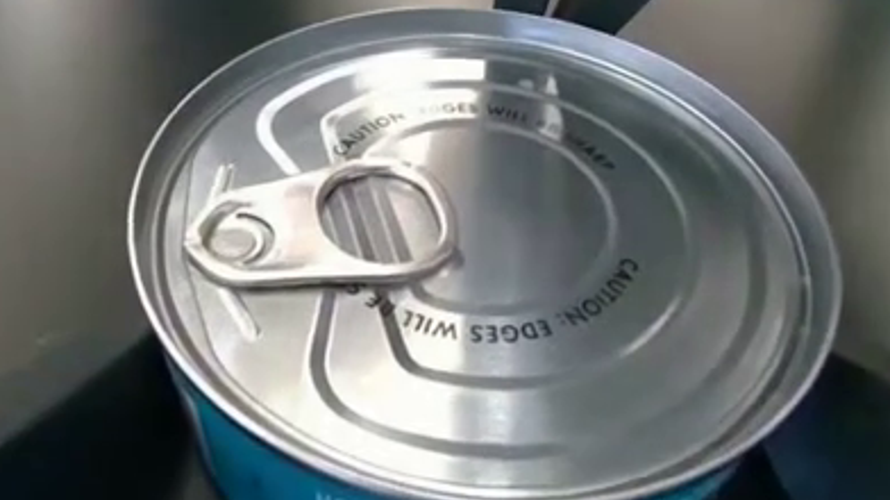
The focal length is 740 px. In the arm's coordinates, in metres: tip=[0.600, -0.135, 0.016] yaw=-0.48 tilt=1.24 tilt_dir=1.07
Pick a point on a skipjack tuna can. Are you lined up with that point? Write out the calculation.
Skipjack tuna can: pixel (487, 255)
Going straight down, the gripper lands at: (467, 330)
Gap right in the image: about -0.002 m
Gap up in the image: about -0.013 m (measured in the arm's xy plane; from this camera angle, the point appears above the landing spot)
Image right, in the arm's axes = (cos(yaw), sin(yaw)) = (cos(-0.48), sin(-0.48)) = (0.887, -0.462)
Image up, in the arm's axes = (-sin(yaw), cos(yaw)) = (0.462, 0.887)
Move = gap right * image right + gap up * image up = -0.002 * (0.887, -0.462) + (-0.013) * (0.462, 0.887) = (-0.008, -0.011) m
Goal = tip + move = (0.600, -0.135) + (-0.008, -0.011) = (0.592, -0.146) m
Distance to move = sqrt((-0.008)^2 + (-0.011)^2) = 0.014 m
Lined up (within 0.02 m)? 0.014 < 0.02, so yes
